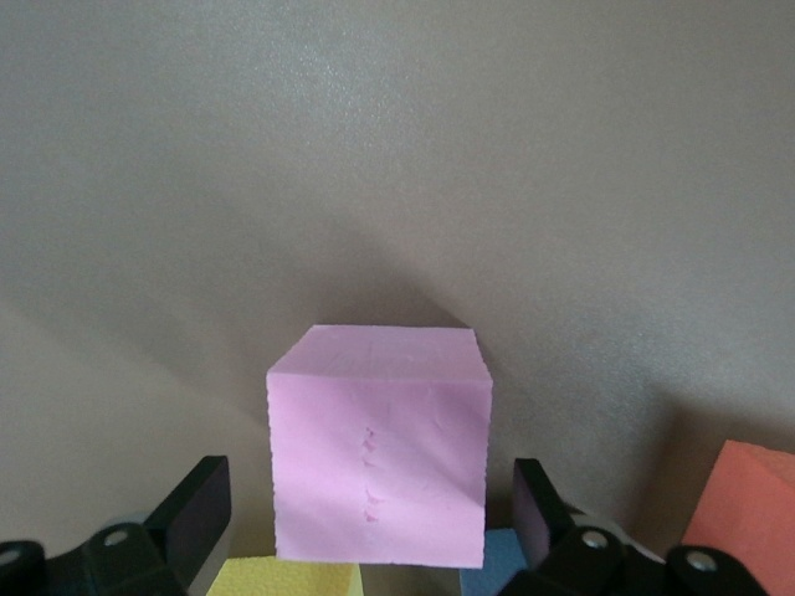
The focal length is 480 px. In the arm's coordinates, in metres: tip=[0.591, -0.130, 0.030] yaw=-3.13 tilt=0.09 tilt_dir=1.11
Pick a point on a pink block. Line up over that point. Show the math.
Pink block: pixel (379, 447)
Where the gripper would land: (371, 485)
Offset right in the picture ≈ 0.006 m
Offset up in the picture ≈ 0.027 m
Picture right, in the arm's axes = (cos(yaw), sin(yaw)) = (cos(-3.13), sin(-3.13)) = (-1.000, -0.012)
Picture up, in the arm's axes = (-sin(yaw), cos(yaw)) = (0.012, -1.000)
Move = offset right × picture right + offset up × picture up = 0.006 × (-1.000, -0.012) + 0.027 × (0.012, -1.000) = (-0.006, -0.027) m
Goal = tip + move = (0.591, -0.130) + (-0.006, -0.027) = (0.585, -0.157) m
Distance to move = √((-0.006)² + (-0.027)²) = 0.028 m
Lined up to begin with (within 0.02 m)? 0.028 ≥ 0.02, so no
